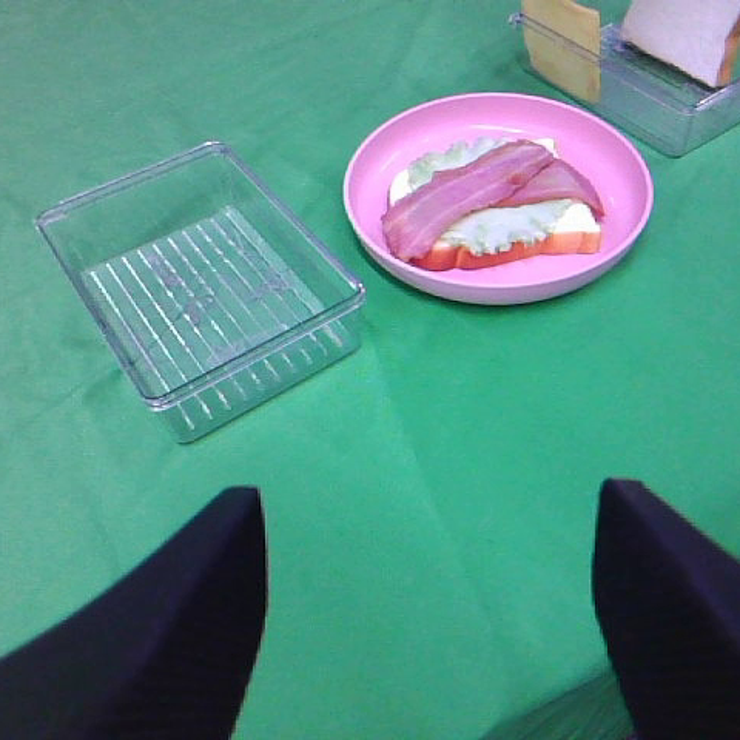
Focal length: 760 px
how far from the sandwich at pixel (478, 204) are the gripper tips right now
A) 0.408 meters B) 0.271 meters
=> A
